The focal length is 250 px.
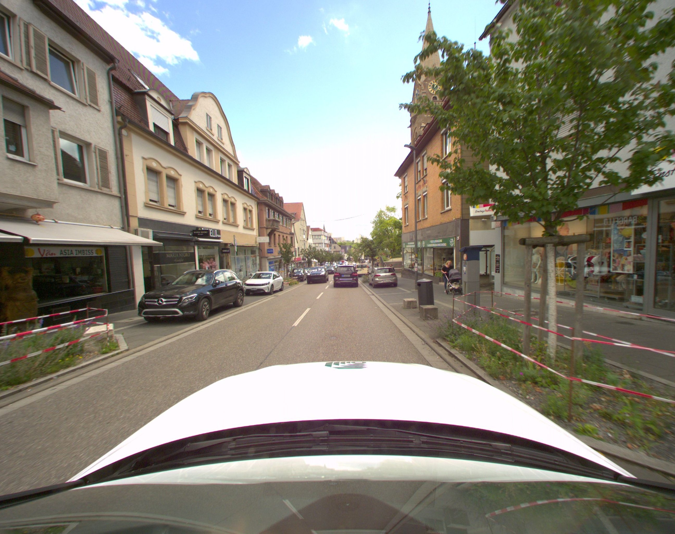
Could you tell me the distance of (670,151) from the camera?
2.53m

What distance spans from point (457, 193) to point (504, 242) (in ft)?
25.4

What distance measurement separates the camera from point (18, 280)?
6.68 metres

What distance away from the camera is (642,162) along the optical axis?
2.59 metres

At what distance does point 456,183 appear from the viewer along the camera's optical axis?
147 inches

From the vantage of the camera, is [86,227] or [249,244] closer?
[86,227]

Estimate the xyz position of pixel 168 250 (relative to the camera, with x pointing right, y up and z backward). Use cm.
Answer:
(-973, 82, -1415)

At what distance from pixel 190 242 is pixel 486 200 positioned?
16.1m

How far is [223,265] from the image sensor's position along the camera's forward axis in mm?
20627

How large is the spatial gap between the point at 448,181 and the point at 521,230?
27.8ft

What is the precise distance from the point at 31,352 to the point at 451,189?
279 inches

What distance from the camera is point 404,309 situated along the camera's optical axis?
29.1 feet

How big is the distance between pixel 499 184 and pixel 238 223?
22013 millimetres

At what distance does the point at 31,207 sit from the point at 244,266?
1839cm

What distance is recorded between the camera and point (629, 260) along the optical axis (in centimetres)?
623

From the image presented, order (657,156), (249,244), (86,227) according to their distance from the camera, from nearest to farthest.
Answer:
(657,156) → (86,227) → (249,244)

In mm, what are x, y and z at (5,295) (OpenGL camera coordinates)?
(-8692, -750, -6522)

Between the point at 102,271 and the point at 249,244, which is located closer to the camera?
the point at 102,271

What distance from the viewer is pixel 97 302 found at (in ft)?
30.3

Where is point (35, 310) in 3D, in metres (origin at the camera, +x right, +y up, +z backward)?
(-8.32, -1.21, -6.86)

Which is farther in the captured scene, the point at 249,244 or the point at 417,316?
the point at 249,244

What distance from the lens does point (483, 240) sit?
1368 centimetres

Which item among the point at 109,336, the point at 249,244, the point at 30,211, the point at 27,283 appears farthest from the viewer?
the point at 249,244
